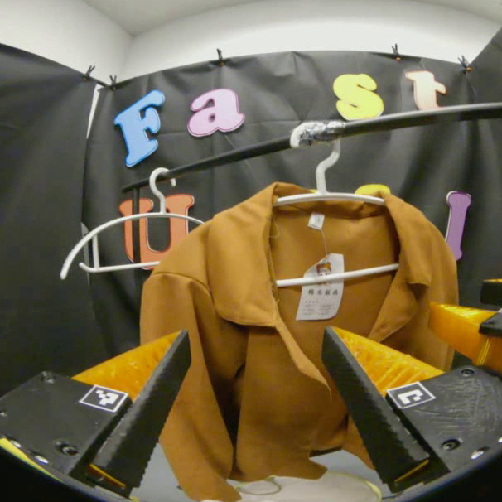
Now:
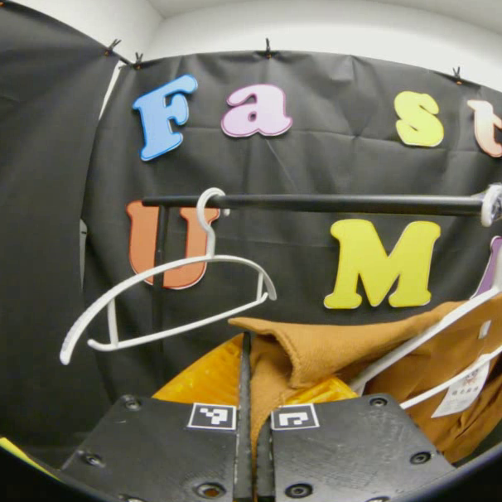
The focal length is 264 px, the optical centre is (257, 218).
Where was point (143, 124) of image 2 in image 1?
[124, 136]
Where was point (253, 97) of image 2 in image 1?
[211, 101]
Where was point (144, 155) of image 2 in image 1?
[128, 162]
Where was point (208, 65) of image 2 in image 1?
[171, 78]
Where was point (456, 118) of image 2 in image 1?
[396, 90]
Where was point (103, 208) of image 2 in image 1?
[99, 210]
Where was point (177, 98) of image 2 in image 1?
[149, 111]
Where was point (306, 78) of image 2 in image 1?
[254, 78]
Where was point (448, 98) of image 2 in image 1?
[387, 74]
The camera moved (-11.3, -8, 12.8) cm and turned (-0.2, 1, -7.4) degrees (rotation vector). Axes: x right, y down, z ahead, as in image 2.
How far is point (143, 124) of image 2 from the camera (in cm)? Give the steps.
In image 1: (124, 136)
Lens distortion: too large to triangulate
Depth by eye ≈ 78.2 cm
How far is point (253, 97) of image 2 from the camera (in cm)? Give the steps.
In image 1: (211, 101)
Lens distortion: too large to triangulate
Depth by eye ≈ 77.7 cm
